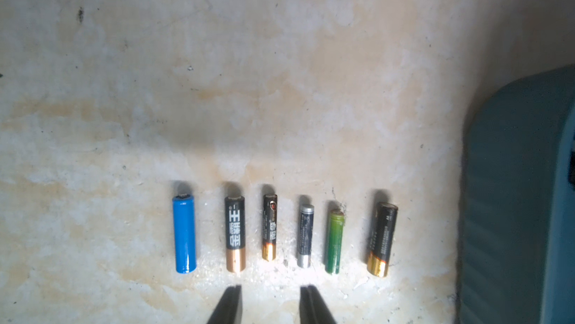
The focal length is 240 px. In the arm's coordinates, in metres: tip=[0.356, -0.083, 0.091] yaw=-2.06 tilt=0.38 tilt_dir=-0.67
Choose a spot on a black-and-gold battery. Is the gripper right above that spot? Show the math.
Black-and-gold battery: pixel (270, 202)
Spot straight below the gripper: (271, 230)
Gap right in the picture ≈ -0.001 m
Gap up in the picture ≈ 0.019 m
Picture right, in the arm's axes = (cos(yaw), sin(yaw)) = (cos(-2.06), sin(-2.06)) = (-0.470, -0.883)
Picture up, in the arm's axes = (-sin(yaw), cos(yaw)) = (0.883, -0.470)
Move = gap right × picture right + gap up × picture up = -0.001 × (-0.470, -0.883) + 0.019 × (0.883, -0.470) = (0.017, -0.008) m
New position = tip + move = (0.356, -0.083) + (0.017, -0.008) = (0.373, -0.091) m
Distance to move = √(0.017² + (-0.008)²) = 0.019 m
Lined up (within 0.02 m)? 0.019 < 0.02, so yes
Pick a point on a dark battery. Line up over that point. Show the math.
Dark battery: pixel (305, 208)
Spot straight below the gripper: (271, 230)
Gap right in the picture ≈ 0.023 m
Gap up in the picture ≈ 0.014 m
Picture right, in the arm's axes = (cos(yaw), sin(yaw)) = (cos(-2.06), sin(-2.06)) = (-0.470, -0.883)
Picture up, in the arm's axes = (-sin(yaw), cos(yaw)) = (0.883, -0.470)
Move = gap right × picture right + gap up × picture up = 0.023 × (-0.470, -0.883) + 0.014 × (0.883, -0.470) = (0.002, -0.027) m
New position = tip + move = (0.356, -0.083) + (0.002, -0.027) = (0.358, -0.110) m
Distance to move = √(0.002² + (-0.027)²) = 0.027 m
Lined up before moving (within 0.02 m)? 0.027 ≥ 0.02, so no
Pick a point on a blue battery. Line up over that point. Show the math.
Blue battery: pixel (183, 201)
Spot straight below the gripper: (271, 230)
Gap right in the picture ≈ -0.057 m
Gap up in the picture ≈ 0.022 m
Picture right, in the arm's axes = (cos(yaw), sin(yaw)) = (cos(-2.06), sin(-2.06)) = (-0.470, -0.883)
Picture up, in the arm's axes = (-sin(yaw), cos(yaw)) = (0.883, -0.470)
Move = gap right × picture right + gap up × picture up = -0.057 × (-0.470, -0.883) + 0.022 × (0.883, -0.470) = (0.046, 0.040) m
New position = tip + move = (0.356, -0.083) + (0.046, 0.040) = (0.402, -0.043) m
Distance to move = √(0.046² + 0.040²) = 0.061 m
Lined up before moving (within 0.02 m)? 0.061 ≥ 0.02, so no
